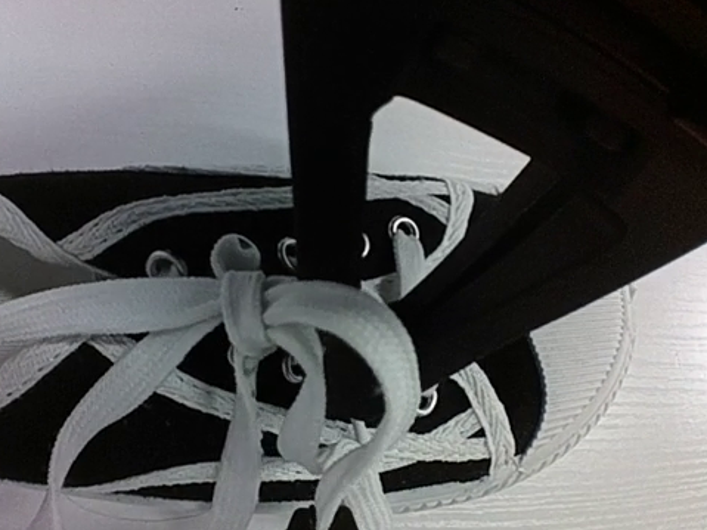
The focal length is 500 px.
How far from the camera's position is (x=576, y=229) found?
6.8 cm

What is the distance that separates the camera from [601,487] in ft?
0.519

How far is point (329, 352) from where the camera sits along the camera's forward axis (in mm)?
84

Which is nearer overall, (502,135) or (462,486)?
(502,135)

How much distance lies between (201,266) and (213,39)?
13.6cm

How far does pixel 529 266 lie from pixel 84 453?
10.0cm

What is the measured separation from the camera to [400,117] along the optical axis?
19.3 cm

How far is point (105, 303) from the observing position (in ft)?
0.294

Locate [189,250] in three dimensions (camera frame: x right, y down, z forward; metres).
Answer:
(-0.034, -0.003, 0.101)

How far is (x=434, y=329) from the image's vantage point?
0.278 feet

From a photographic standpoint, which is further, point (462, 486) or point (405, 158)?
point (405, 158)

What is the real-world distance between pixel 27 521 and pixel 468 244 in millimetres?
153

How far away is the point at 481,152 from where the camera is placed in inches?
7.66

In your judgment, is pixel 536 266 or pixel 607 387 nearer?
pixel 536 266

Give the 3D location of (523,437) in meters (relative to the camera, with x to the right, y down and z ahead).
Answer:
(0.044, 0.044, 0.119)

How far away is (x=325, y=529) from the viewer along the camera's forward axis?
0.290 feet

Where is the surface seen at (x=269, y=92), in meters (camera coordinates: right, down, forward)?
(-0.032, -0.068, 0.188)

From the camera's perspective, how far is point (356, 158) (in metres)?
0.060

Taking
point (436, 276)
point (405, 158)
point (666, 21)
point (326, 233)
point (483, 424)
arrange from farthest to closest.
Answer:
point (405, 158)
point (483, 424)
point (436, 276)
point (326, 233)
point (666, 21)

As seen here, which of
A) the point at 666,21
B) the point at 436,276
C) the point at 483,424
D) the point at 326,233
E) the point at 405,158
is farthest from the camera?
the point at 405,158

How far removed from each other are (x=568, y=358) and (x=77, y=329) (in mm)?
121

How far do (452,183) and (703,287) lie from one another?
15.3 cm

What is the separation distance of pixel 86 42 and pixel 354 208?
0.612ft
